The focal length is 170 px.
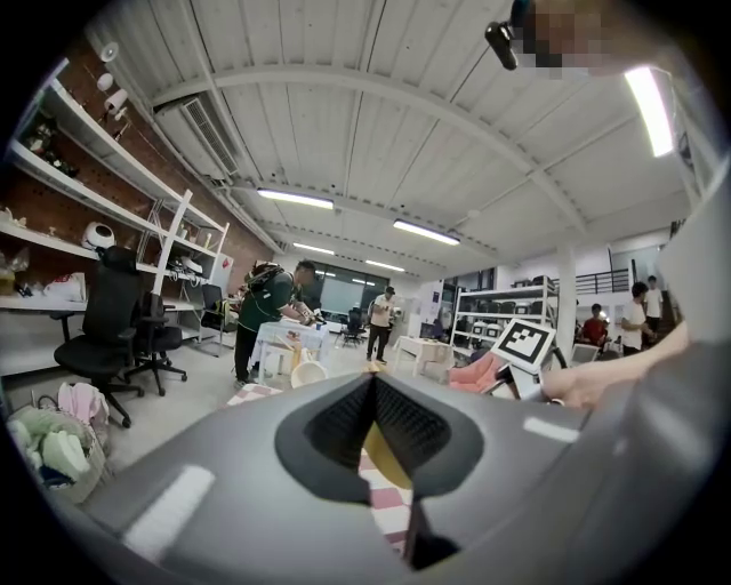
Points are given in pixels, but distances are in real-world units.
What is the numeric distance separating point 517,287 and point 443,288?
2.671 m

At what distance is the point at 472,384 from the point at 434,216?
2.584 metres

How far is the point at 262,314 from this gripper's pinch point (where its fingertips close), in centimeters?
175.3

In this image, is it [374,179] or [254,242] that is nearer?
[374,179]

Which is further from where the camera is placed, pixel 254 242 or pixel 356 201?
pixel 254 242

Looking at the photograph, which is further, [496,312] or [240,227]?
[240,227]

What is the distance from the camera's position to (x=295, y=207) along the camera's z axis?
3.247 meters

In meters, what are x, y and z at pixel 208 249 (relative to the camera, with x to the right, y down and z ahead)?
(-2.457, -0.644, 2.080)

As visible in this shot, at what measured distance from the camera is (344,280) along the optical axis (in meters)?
5.164

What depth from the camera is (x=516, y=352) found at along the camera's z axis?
16.0 cm

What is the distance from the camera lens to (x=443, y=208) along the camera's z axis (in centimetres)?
242.6

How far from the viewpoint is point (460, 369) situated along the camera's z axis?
6.080 ft

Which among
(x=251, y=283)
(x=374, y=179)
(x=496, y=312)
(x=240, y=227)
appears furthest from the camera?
(x=240, y=227)

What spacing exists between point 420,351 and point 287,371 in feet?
6.539

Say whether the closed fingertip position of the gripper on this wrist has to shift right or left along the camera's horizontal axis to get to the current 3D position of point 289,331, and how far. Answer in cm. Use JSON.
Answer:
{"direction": "left", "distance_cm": 70.9}

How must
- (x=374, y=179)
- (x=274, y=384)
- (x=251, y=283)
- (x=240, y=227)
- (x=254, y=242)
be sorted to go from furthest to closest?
(x=254, y=242)
(x=240, y=227)
(x=374, y=179)
(x=274, y=384)
(x=251, y=283)

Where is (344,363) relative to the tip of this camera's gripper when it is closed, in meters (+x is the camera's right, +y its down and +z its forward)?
(-0.436, 1.324, 2.989)

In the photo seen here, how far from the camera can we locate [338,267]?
5169 millimetres

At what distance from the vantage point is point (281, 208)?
333.5cm

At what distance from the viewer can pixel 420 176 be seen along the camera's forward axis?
191.9 centimetres

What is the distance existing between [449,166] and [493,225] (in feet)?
4.775

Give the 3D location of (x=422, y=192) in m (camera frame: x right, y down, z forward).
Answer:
(0.782, -1.406, 2.202)

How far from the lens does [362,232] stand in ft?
12.859

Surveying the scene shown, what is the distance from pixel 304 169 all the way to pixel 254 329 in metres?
2.244

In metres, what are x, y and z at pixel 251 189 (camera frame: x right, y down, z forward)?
(-1.985, -1.763, 2.396)

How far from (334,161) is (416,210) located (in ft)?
4.894

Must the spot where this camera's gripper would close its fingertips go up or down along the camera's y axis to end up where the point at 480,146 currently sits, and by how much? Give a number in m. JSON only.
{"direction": "up", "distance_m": 1.501}
